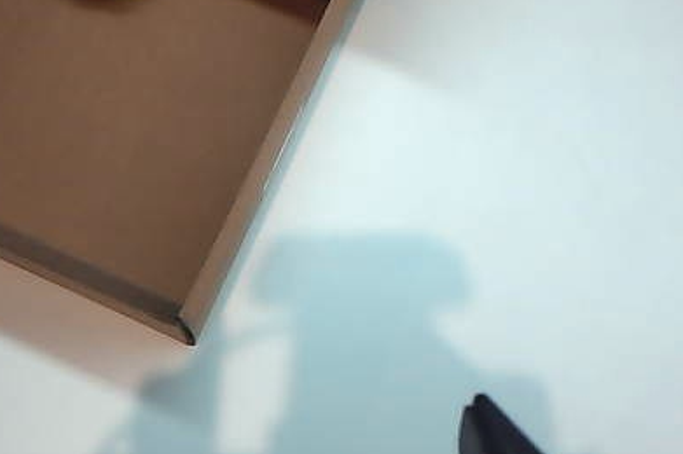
### From the wrist camera, does the brown box at 89,133 show up left or right of the gripper?
left

### From where this photo was taken, how far away is the brown box at 89,133? Report lengths in mm.
around 375 mm

